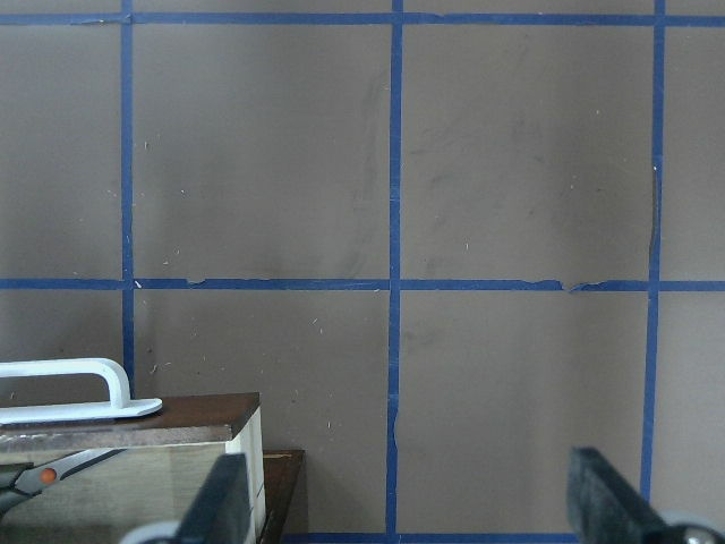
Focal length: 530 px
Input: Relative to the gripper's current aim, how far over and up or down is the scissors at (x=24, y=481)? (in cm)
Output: left by 24.5 and down by 10.3
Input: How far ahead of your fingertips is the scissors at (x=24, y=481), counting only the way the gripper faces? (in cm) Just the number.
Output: 18.3
